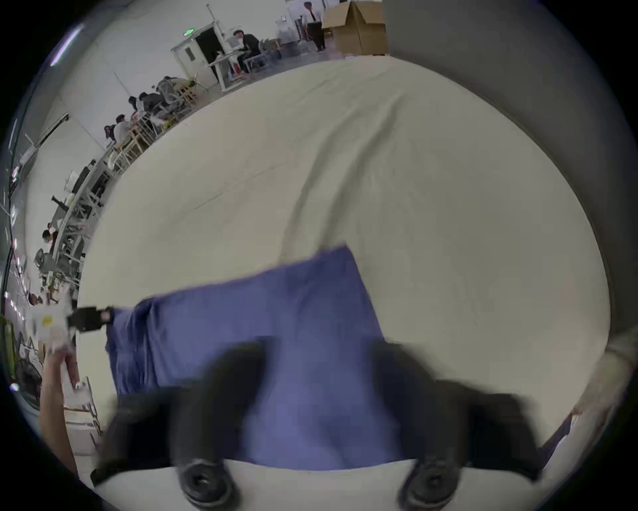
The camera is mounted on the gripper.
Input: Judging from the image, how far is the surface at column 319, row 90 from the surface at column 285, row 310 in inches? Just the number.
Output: 22.8
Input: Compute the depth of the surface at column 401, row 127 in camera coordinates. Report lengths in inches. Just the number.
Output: 10.8
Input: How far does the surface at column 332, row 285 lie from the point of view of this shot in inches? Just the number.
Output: 7.4
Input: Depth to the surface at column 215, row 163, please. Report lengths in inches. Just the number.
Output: 13.6
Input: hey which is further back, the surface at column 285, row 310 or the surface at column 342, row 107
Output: surface at column 342, row 107
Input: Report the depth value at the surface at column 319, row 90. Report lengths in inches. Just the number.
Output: 16.1
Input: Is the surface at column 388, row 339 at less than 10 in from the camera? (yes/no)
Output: yes
